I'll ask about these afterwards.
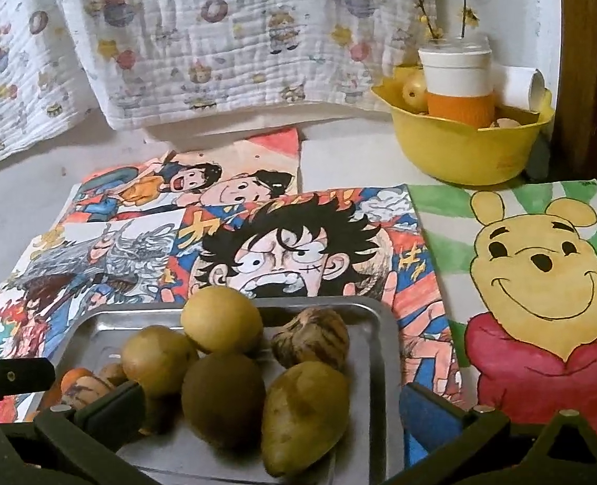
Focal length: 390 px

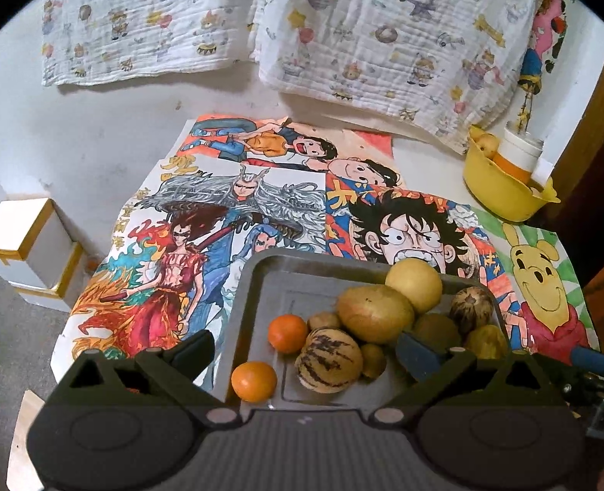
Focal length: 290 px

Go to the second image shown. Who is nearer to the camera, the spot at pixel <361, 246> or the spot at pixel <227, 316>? It looks like the spot at pixel <227, 316> is nearer.
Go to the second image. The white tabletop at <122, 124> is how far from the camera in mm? Somewhere near 494 millimetres.
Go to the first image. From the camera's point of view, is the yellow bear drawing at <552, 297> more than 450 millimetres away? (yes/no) No.
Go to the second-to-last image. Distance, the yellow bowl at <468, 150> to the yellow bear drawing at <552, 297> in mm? I get 163 millimetres.
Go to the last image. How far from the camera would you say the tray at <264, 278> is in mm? 284 millimetres.
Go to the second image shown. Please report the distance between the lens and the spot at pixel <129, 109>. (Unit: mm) That's 471 millimetres.
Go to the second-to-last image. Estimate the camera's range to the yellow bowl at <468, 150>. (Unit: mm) Looks like 363 millimetres.
